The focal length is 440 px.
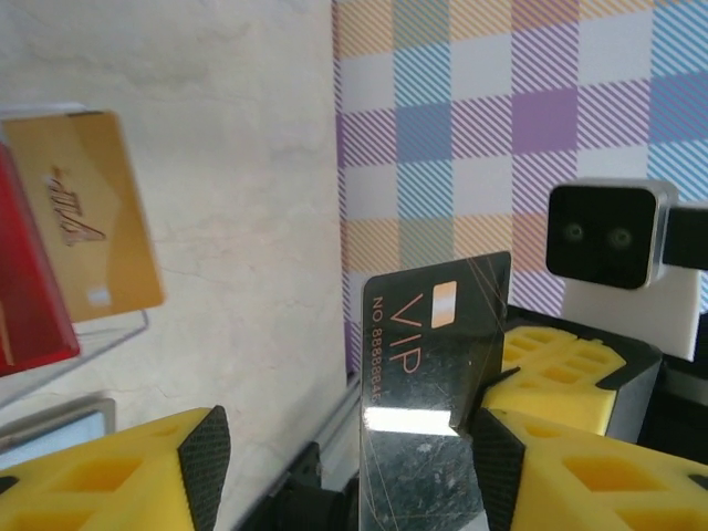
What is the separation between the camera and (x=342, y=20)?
703mm

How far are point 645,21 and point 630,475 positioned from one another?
2.380ft

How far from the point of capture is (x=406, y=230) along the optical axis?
2.336 feet

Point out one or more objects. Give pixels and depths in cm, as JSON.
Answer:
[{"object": "black VIP credit card", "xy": [431, 404], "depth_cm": 11.4}, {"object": "gold card", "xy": [94, 211], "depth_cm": 18.1}]

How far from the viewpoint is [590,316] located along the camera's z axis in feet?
0.631

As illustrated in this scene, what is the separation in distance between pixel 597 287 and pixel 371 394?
0.444ft

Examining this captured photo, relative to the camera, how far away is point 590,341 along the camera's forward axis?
6.40 inches

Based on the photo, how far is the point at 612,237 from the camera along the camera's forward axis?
6.77 inches

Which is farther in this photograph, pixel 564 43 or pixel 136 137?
pixel 564 43

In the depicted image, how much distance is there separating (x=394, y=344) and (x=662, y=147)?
2.208 feet

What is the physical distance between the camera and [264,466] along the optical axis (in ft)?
1.460

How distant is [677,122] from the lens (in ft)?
1.912

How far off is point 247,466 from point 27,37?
0.368 metres

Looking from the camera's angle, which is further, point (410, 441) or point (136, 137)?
point (136, 137)

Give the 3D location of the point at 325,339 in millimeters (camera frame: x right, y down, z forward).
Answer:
(-31, 101, 609)

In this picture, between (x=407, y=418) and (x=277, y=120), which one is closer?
(x=407, y=418)

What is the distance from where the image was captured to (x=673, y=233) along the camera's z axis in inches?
6.34

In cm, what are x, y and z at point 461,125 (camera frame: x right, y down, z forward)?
(17.6, -21.8, 66.8)
